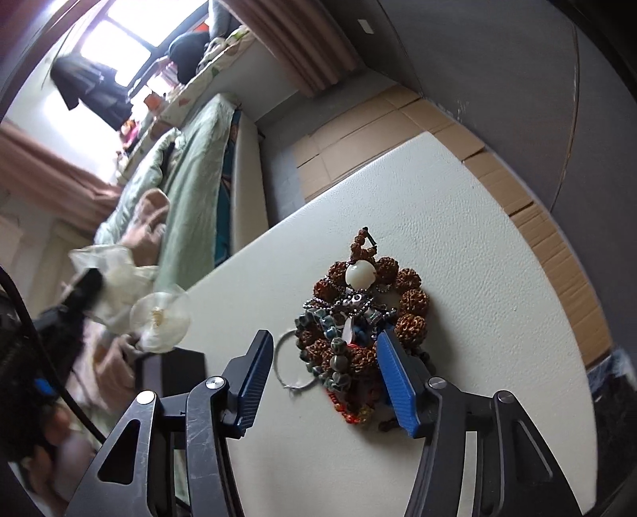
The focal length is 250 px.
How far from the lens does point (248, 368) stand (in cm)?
8.4

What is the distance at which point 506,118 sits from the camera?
40.1 cm

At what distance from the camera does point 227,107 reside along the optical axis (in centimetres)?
102.4

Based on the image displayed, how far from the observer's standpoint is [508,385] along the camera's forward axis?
0.335ft

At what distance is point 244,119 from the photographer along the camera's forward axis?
118.6cm

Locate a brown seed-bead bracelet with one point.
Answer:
[410,302]

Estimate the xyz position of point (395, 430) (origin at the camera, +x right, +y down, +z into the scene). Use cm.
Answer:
(4.8, 10.3, 13.2)

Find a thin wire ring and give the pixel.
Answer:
(287, 362)

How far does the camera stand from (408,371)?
0.264 feet

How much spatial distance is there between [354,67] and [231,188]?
3.779 ft

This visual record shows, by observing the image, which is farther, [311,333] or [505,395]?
[311,333]

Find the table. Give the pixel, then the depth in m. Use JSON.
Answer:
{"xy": [478, 318], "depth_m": 0.128}

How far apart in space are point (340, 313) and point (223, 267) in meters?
0.20

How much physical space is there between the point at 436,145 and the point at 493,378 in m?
0.19

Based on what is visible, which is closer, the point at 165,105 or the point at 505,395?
the point at 505,395

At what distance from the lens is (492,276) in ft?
0.43

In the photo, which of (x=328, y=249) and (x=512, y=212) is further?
(x=512, y=212)

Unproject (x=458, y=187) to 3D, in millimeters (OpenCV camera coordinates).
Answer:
(106, -67, 162)

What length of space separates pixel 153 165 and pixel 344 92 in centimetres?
109.9

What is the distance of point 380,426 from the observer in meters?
0.13

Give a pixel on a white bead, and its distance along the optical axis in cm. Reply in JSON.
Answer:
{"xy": [359, 275], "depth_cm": 15.4}
